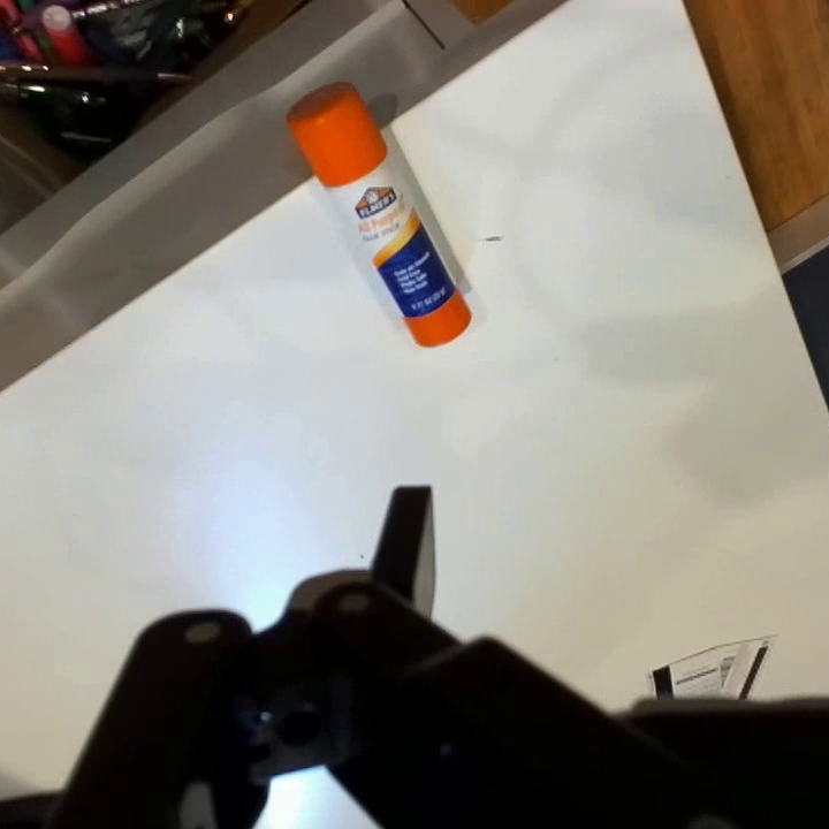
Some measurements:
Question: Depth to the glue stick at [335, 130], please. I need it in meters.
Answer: 0.289 m

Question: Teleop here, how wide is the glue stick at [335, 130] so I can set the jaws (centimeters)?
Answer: 2.3 cm

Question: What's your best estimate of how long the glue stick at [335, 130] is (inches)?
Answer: 4.1 in

